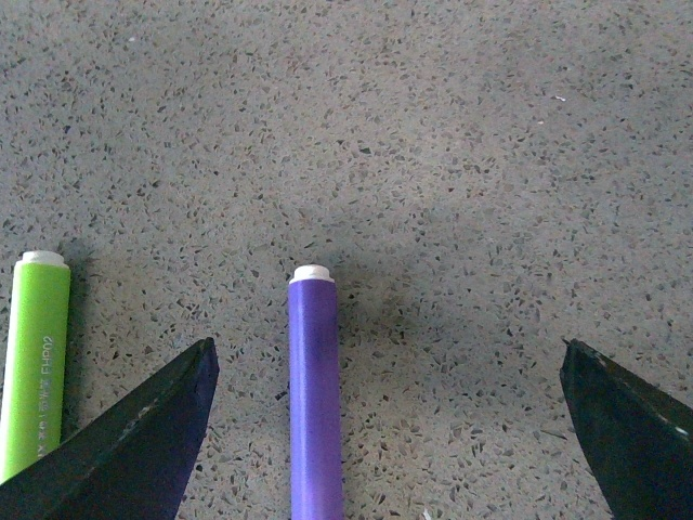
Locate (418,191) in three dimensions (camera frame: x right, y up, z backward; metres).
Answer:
(0.027, 0.028, -0.159)

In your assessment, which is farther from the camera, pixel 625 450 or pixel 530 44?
pixel 530 44

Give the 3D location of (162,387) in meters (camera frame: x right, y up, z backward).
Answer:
(-0.034, -0.022, -0.079)

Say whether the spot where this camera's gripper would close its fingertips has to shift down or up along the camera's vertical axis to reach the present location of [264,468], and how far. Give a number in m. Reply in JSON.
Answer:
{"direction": "down", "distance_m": 0.042}

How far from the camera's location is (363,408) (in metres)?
0.14

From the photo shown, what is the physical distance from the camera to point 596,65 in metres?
0.17

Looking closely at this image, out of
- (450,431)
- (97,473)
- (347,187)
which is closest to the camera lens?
(97,473)

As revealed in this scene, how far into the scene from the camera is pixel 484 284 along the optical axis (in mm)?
149

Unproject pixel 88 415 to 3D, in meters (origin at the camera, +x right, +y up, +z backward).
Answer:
(-0.084, -0.049, -0.140)

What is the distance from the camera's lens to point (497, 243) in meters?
0.15

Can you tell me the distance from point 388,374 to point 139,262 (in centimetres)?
9.6

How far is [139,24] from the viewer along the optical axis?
18.4 cm

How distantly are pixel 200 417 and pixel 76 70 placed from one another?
0.17 m

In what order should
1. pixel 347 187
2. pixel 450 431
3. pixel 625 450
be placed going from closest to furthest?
pixel 625 450 < pixel 450 431 < pixel 347 187

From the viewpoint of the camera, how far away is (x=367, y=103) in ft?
0.56

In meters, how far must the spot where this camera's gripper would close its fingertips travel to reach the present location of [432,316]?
0.05

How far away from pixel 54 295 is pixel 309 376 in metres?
0.09

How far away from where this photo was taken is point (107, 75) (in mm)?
177

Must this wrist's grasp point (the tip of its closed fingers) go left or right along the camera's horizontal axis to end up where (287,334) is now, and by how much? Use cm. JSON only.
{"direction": "left", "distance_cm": 2.9}

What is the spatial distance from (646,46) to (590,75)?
0.03 meters

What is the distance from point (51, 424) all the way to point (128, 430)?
9.0 centimetres

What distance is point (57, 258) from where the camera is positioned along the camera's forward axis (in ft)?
0.48

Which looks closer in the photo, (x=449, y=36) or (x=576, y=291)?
(x=576, y=291)

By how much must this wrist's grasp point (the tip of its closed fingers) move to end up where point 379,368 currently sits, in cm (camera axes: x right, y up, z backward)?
(0.2, -1.2, -4.1)

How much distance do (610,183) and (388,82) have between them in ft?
0.30

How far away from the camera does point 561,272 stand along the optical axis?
150 mm
